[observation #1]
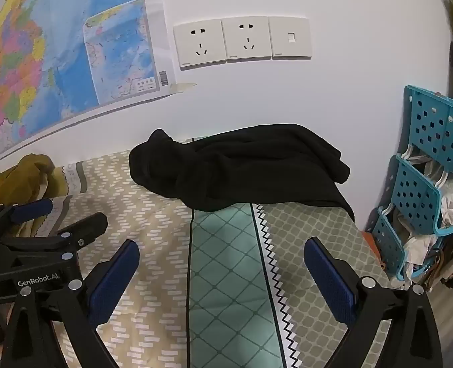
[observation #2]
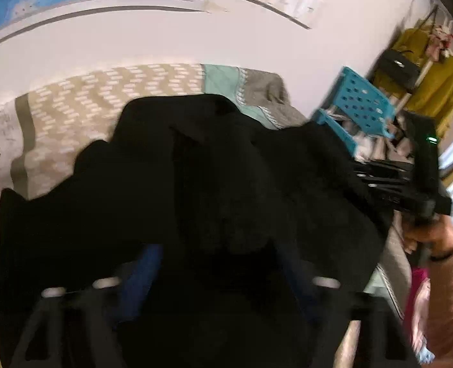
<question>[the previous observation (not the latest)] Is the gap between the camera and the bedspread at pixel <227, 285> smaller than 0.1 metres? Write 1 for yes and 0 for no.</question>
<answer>0</answer>
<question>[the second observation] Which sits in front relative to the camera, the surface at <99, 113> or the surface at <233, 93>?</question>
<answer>It looks like the surface at <99, 113> is nearer.</answer>
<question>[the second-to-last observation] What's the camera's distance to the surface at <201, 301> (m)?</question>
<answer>The depth is 0.187 metres.</answer>
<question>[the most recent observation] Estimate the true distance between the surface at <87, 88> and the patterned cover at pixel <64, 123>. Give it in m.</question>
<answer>Roughly 0.057 metres in a straight line.</answer>
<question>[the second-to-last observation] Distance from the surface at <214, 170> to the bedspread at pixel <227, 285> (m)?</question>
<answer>0.166 metres or so.</answer>
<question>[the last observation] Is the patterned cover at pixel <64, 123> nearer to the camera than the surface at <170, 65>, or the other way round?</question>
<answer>The patterned cover at pixel <64, 123>, it seems.</answer>
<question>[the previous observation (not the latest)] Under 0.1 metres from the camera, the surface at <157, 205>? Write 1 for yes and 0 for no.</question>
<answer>0</answer>
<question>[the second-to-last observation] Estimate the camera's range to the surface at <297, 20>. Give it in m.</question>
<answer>0.284 metres.</answer>
